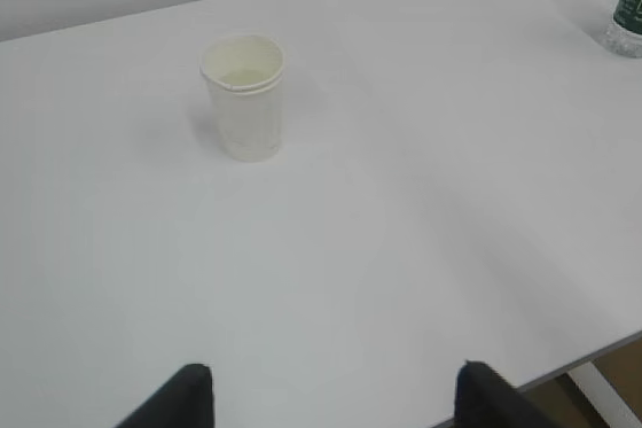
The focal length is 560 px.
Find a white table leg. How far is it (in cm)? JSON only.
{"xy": [607, 407], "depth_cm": 113.0}
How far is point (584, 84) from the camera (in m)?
0.571
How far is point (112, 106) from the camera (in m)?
0.547
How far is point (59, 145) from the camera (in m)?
0.512
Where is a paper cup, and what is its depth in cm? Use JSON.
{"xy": [247, 96], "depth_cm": 44.0}
